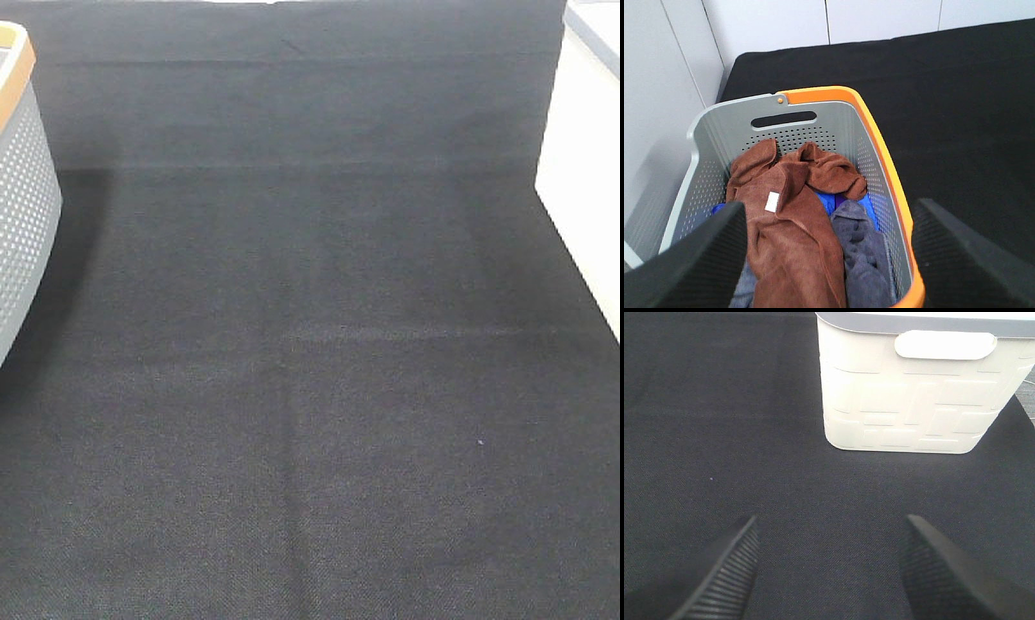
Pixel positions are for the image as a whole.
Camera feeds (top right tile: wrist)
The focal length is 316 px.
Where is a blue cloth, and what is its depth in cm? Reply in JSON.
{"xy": [826, 203], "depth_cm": 50.5}
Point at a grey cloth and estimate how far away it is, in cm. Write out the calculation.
Location: (865, 256)
Endpoints: (845, 258), (887, 250)
Apparent size = sqrt((887 - 845)^2 + (258 - 250)^2) = 43 px
Actual size ≈ 5.4 cm
Distance = focal length * actual size / apparent size = 316 * 5.4 / 43 = 39.7 cm
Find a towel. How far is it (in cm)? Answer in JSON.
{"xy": [791, 231], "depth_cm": 41.4}
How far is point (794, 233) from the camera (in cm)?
41.0
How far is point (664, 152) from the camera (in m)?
0.623
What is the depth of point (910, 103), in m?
0.801
